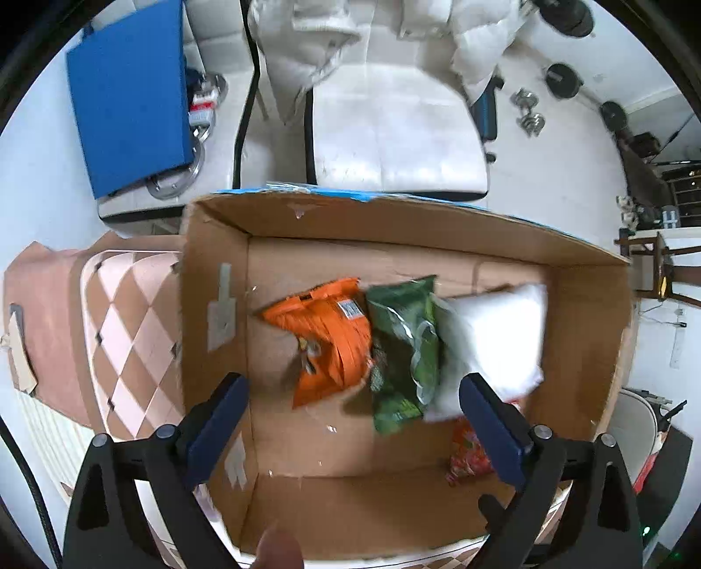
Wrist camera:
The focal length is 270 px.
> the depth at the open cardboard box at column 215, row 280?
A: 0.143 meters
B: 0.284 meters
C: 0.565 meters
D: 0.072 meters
A: 0.143 meters
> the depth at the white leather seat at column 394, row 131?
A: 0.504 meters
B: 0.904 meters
A: 0.504 meters
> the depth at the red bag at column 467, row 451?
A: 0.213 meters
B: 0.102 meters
A: 0.213 meters
